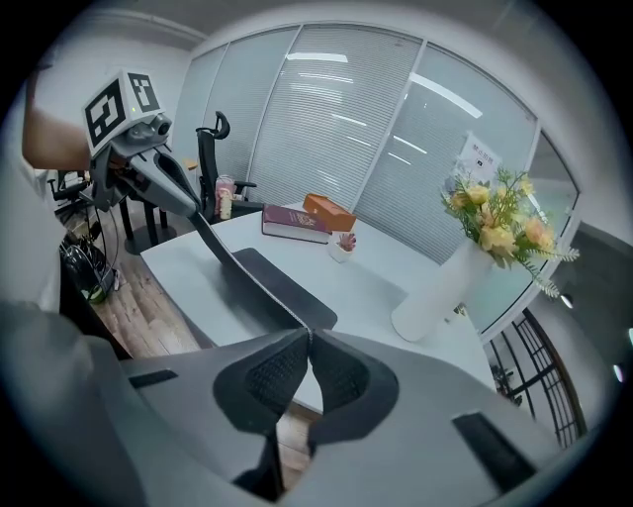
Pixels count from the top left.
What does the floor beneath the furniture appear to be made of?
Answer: The floor appears to be made of wood or a wood-look laminate.
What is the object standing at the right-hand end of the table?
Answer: It is a white vase holding yellow and peach flowers with green foliage.
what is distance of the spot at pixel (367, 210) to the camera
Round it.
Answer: 112 cm.
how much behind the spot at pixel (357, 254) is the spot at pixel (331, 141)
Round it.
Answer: 46 cm.
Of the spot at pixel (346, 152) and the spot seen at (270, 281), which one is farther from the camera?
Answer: The spot at pixel (346, 152).
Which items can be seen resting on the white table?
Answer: The table holds a thick dark red book, an orange-brown box, a small potted plant, a white vase of flowers and a flat dark object.
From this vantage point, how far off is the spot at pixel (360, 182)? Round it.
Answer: 104 cm.
